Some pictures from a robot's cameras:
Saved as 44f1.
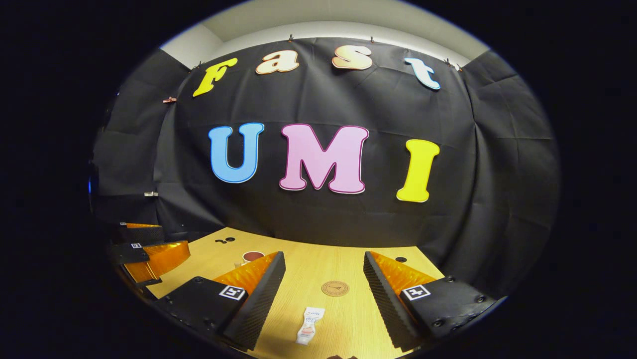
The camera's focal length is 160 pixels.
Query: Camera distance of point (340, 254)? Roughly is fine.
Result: 67 cm
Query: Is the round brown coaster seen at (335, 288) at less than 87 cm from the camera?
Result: yes
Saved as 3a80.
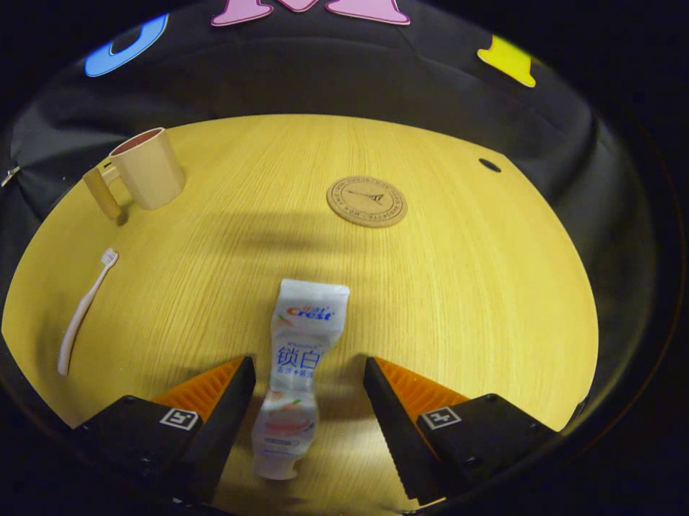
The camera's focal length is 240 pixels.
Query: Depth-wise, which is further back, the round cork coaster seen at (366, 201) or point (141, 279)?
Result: the round cork coaster seen at (366, 201)
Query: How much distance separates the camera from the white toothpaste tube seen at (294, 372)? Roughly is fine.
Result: 14 cm
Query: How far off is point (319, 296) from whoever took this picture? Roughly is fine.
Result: 18 cm
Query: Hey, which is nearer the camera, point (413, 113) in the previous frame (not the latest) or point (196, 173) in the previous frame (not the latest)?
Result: point (413, 113) in the previous frame (not the latest)
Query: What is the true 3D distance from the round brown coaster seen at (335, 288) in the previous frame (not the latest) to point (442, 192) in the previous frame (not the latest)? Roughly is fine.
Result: 65 cm
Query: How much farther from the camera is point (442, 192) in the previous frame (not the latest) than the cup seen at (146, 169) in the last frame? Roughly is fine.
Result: 42 cm
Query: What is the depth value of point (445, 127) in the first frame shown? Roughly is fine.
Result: 53 cm
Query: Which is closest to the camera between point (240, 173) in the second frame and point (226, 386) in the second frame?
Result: point (226, 386) in the second frame
